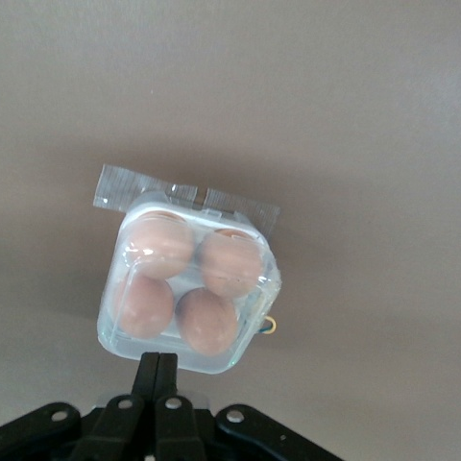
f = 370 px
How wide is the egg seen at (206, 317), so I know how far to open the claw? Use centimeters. 4.6 cm.
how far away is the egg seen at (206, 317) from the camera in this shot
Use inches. 10.2 in.
